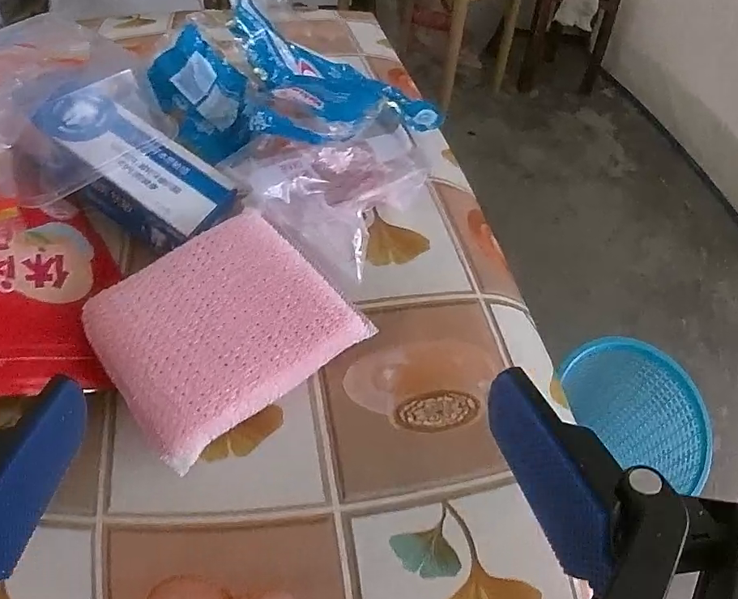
### I need to know which is nearer the camera, pixel (234, 350) or pixel (603, 64). Use a full sentence.
In the depth comparison of pixel (234, 350) and pixel (603, 64), the closer one is pixel (234, 350).

### checking depth order, pixel (386, 123) or pixel (106, 132) nearer the camera? Use a full sentence.
Of pixel (106, 132) and pixel (386, 123), the one nearer the lens is pixel (106, 132).

### Which of pixel (192, 192) or pixel (224, 558) is the shorter distance from the camera? Use a full sentence.
Between pixel (192, 192) and pixel (224, 558), the lens is nearest to pixel (224, 558).

### Are the camera and pixel (499, 340) less than 0.61 metres apart? Return a boolean.
True

### Please give distance of pixel (224, 558) from pixel (499, 340). Use m. Use a full sentence.
The straight-line distance between pixel (224, 558) and pixel (499, 340) is 0.169 metres.

